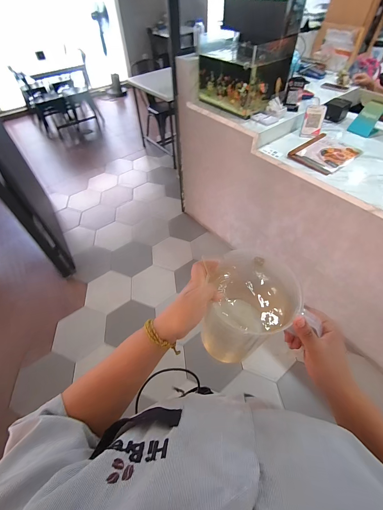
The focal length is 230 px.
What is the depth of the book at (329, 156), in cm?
117.6
